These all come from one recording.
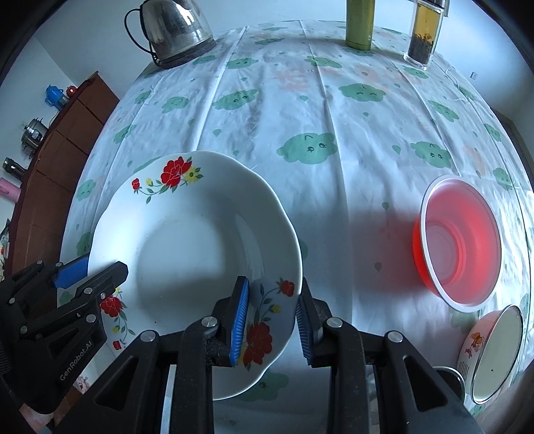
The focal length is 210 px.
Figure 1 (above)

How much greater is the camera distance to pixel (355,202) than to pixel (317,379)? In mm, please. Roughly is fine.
Pixel (355,202) is 42 mm farther back.

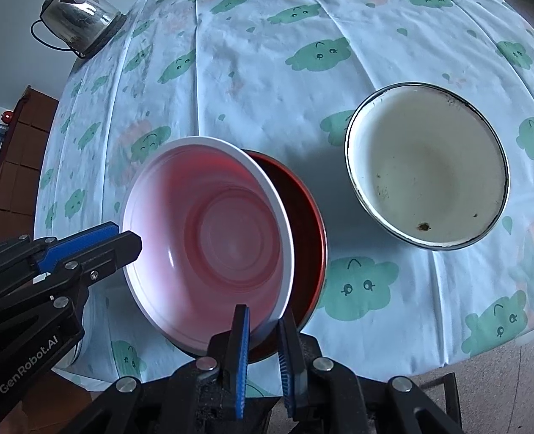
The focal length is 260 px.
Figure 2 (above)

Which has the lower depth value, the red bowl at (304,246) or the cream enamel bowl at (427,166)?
Looks like the red bowl.

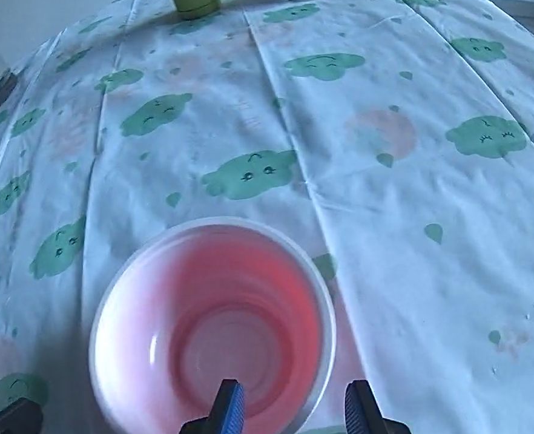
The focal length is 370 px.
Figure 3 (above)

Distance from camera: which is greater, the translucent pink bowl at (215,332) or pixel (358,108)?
Pixel (358,108) is further.

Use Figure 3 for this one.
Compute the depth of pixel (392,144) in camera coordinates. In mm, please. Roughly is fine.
Pixel (392,144) sits about 249 mm away.

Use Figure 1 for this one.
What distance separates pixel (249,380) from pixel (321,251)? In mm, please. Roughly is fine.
It comes to 119 mm.

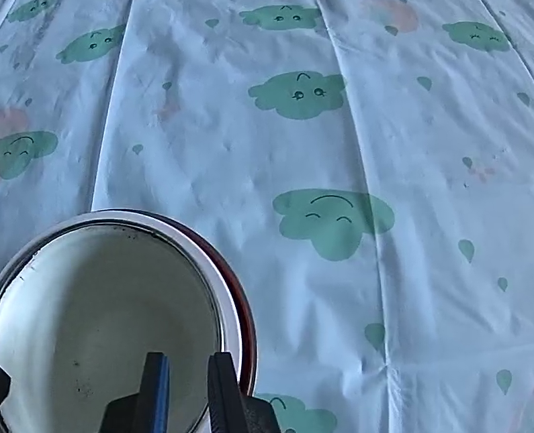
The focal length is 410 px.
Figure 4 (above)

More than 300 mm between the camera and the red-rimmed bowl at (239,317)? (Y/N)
N

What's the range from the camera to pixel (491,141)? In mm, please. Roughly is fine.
259 mm from the camera.

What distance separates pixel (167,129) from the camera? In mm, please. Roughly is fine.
269 mm or so.

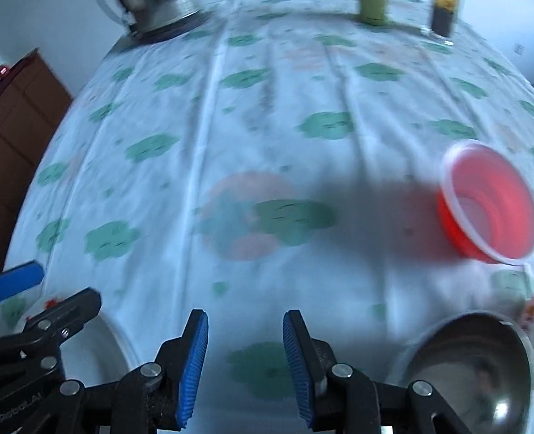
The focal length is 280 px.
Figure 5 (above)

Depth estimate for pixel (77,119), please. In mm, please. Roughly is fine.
It's roughly 380 mm from the lens.

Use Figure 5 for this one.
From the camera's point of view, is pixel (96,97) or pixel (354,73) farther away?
Pixel (96,97), it's more distant.

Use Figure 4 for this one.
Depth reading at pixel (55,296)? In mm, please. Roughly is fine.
169 mm from the camera.

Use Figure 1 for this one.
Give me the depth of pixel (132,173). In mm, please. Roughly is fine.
About 244 mm from the camera.

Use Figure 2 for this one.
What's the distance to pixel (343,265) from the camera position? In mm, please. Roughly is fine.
About 174 mm from the camera.

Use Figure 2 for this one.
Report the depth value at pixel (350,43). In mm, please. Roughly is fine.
Its depth is about 208 mm.

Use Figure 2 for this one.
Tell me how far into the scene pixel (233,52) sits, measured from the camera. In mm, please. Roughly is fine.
That's 261 mm.

